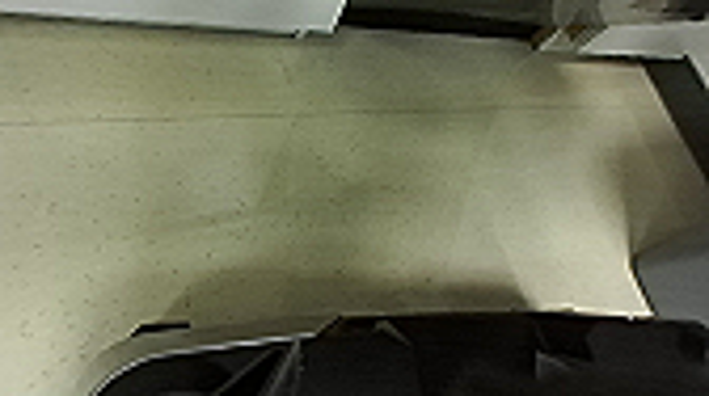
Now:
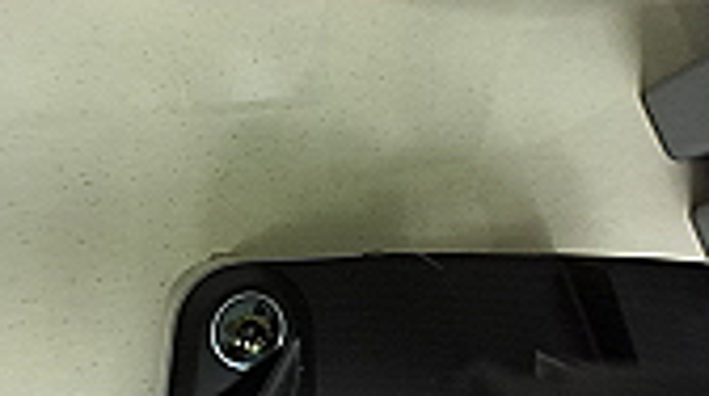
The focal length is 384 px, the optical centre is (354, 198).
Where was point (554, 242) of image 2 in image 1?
[519, 285]
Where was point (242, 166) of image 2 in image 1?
[187, 210]
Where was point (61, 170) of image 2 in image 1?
out of view
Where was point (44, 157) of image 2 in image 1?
out of view
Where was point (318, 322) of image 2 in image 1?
out of view
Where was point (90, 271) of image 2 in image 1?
out of view
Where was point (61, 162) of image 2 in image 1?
out of view
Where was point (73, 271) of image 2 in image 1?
out of view
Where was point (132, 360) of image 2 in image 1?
out of view
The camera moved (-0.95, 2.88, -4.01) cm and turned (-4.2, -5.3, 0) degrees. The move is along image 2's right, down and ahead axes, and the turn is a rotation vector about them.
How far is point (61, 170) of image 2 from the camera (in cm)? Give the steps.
Same point in image 1: out of view, so can't triangulate
Estimated depth ≈ 55.0 cm
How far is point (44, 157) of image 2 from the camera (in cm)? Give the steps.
Same point in image 1: out of view, so can't triangulate
Estimated depth ≈ 54.9 cm
